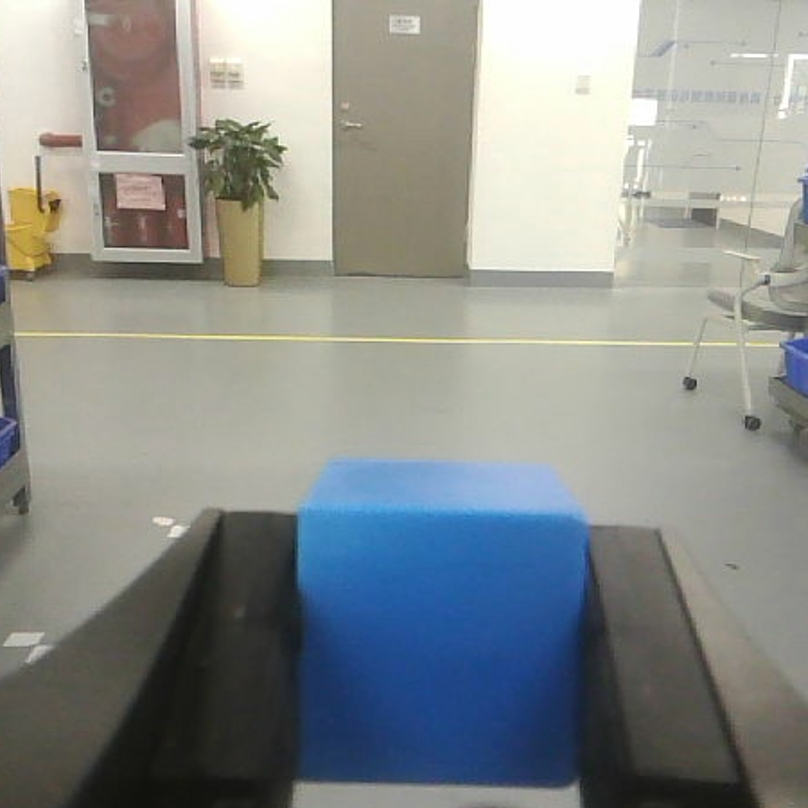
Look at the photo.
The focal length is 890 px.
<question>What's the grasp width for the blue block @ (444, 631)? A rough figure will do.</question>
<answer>My estimate is 3 centimeters.</answer>
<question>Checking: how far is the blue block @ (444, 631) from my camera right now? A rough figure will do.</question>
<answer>Estimated at 10 centimeters.</answer>
